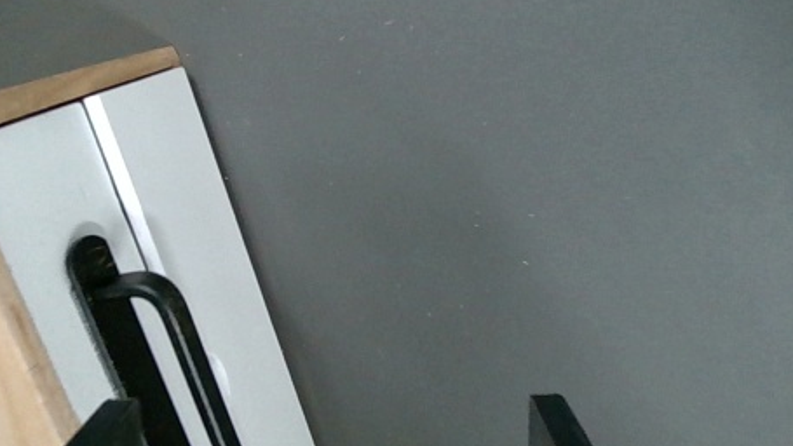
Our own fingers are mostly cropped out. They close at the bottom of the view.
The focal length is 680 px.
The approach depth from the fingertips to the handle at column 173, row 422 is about 13.3 centimetres.
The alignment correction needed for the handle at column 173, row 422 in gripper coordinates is 8.3 centimetres to the left and 5.6 centimetres down.
